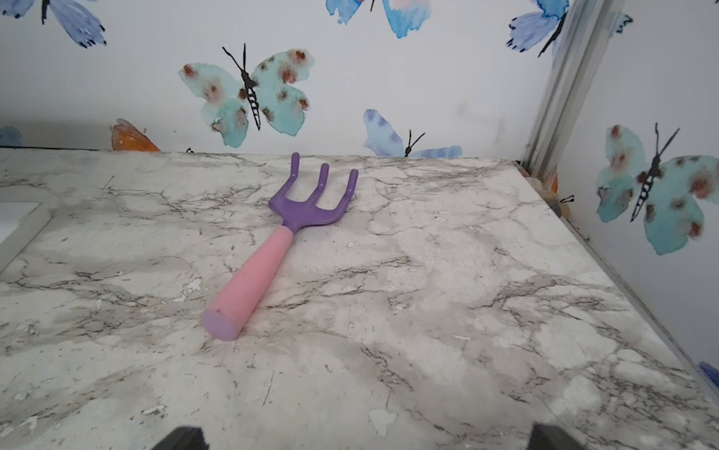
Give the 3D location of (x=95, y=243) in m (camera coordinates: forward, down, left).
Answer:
(0.293, 0.015, 0.221)

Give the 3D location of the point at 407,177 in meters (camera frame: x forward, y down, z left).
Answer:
(0.428, -0.052, -0.058)

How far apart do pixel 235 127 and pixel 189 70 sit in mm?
75

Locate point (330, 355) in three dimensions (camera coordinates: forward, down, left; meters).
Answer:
(0.224, 0.079, 0.019)

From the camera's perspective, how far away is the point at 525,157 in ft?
1.649

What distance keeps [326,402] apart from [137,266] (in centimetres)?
18.6

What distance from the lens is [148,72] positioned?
427 millimetres

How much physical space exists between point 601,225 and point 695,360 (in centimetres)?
15.2

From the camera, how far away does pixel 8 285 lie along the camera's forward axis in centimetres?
25.0

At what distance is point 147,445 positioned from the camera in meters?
0.174

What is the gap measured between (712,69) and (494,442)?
0.341 metres

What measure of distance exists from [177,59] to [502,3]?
37.3 centimetres

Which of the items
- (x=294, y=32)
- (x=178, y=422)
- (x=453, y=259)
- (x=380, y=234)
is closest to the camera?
(x=178, y=422)

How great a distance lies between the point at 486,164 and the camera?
471 mm

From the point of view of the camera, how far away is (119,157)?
41.8 centimetres

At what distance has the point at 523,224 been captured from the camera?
0.365 m

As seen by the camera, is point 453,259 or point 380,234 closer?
point 453,259

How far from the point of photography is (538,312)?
0.873ft

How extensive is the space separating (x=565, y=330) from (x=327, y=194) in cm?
24.7

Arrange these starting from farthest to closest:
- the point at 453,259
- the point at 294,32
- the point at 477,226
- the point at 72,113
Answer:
1. the point at 72,113
2. the point at 294,32
3. the point at 477,226
4. the point at 453,259

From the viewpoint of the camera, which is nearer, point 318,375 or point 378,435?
point 378,435

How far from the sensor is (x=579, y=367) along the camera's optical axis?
9.06 inches

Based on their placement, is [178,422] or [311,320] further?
[311,320]
